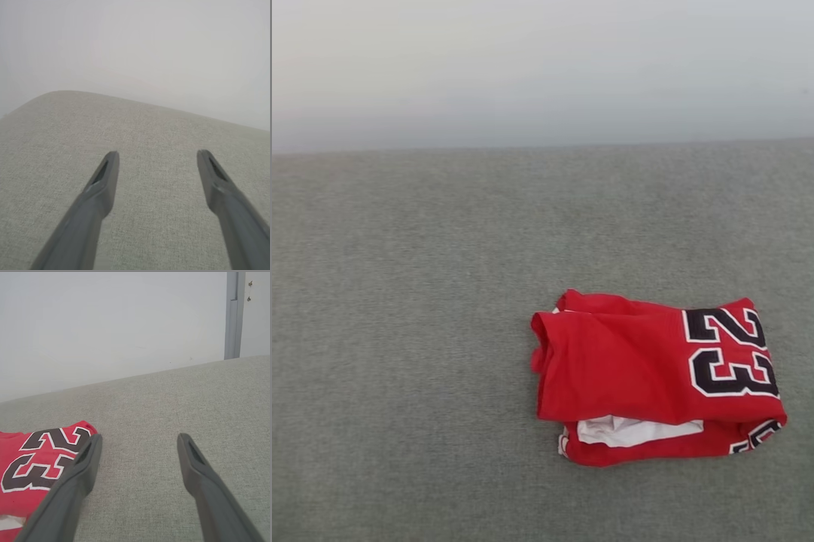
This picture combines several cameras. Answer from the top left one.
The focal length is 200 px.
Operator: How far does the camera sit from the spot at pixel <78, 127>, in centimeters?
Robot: Seen from the camera, the spot at pixel <78, 127> lies at a depth of 36.5 centimeters.
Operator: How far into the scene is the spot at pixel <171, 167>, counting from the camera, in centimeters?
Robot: The spot at pixel <171, 167> lies at roughly 29.3 centimeters from the camera.
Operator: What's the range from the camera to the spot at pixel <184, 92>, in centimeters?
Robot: The camera sees the spot at pixel <184, 92> at a depth of 62.2 centimeters.
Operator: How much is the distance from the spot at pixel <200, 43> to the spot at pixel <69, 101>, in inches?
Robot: Measured point to point, the spot at pixel <200, 43> and the spot at pixel <69, 101> are 15.4 inches apart.
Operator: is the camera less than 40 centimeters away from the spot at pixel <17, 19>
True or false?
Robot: False
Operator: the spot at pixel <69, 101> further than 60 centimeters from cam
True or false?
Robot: False
